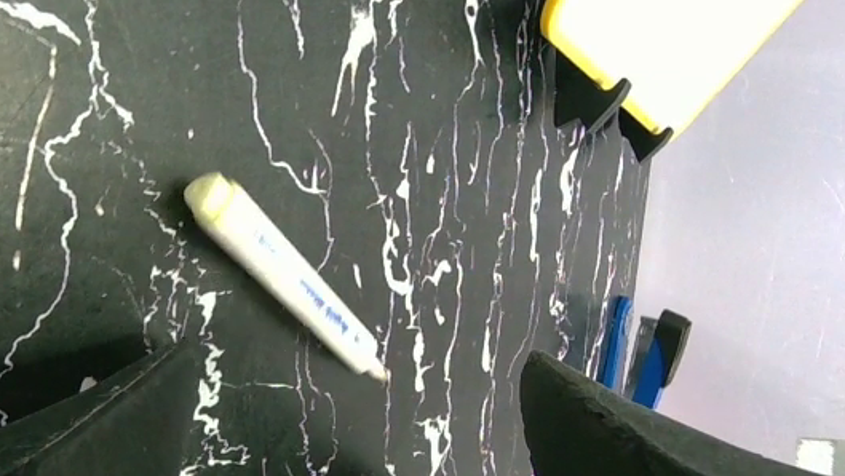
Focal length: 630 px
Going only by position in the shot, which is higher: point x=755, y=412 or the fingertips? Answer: The fingertips
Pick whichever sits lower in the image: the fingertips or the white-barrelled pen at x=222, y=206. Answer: The fingertips
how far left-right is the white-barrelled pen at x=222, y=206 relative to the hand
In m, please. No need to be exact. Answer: Left 0.03 metres
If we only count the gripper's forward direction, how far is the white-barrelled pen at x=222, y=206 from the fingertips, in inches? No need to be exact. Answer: Approx. 1 inch
